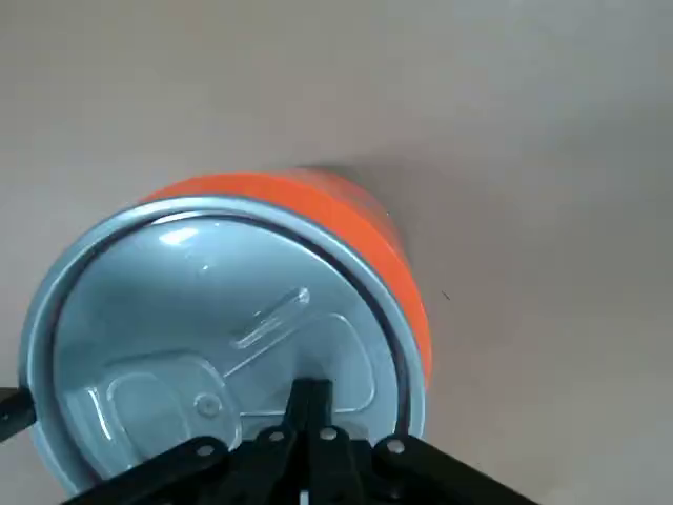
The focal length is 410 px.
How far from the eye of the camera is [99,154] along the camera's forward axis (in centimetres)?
34.5

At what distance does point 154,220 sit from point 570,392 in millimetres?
371

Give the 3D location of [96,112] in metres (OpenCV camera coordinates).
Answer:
(-0.202, -0.119, 0.338)

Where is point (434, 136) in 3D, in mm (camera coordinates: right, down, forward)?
(77, -94, 322)

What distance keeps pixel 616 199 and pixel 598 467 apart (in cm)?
24.5

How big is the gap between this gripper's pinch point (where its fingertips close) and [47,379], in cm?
10.5

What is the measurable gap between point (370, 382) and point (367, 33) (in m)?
0.269

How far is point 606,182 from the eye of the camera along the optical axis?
0.318 m

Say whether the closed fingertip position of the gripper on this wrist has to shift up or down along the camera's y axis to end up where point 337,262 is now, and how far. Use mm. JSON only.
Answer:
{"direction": "up", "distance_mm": 52}

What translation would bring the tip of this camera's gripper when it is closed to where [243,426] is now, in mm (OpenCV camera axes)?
(-28, 13, 2)

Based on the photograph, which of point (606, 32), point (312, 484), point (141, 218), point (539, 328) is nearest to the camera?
point (312, 484)

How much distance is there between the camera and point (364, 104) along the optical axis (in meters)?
0.322

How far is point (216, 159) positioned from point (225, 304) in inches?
8.69

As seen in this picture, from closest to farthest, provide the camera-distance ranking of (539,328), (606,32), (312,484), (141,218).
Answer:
1. (312,484)
2. (141,218)
3. (606,32)
4. (539,328)

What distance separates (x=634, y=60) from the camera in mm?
297

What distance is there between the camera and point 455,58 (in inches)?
12.16

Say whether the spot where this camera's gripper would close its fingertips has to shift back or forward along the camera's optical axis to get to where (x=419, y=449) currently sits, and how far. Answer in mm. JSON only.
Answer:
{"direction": "back", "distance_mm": 54}

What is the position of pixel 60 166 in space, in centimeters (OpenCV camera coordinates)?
(-24.0, -7.6, 35.0)

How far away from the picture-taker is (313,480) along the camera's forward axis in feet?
0.278

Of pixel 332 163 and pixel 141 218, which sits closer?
pixel 141 218

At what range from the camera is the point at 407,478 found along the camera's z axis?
0.311 feet

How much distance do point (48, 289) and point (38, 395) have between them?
0.044 meters

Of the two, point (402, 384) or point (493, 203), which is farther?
point (493, 203)

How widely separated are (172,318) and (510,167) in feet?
0.913

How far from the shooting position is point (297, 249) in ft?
0.466

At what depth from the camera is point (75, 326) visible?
15.4 cm

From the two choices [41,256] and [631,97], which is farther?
[41,256]
